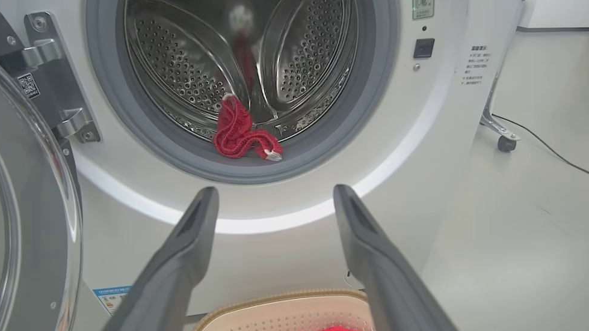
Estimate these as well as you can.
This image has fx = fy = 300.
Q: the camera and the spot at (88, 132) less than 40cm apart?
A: yes
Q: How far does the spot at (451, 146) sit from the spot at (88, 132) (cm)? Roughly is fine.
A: 43cm
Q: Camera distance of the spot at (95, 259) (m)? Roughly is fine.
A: 0.41m
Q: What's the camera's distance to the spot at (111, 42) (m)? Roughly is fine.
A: 0.27m
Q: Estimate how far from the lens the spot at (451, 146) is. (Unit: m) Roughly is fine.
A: 0.39m
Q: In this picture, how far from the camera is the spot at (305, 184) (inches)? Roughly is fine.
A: 16in
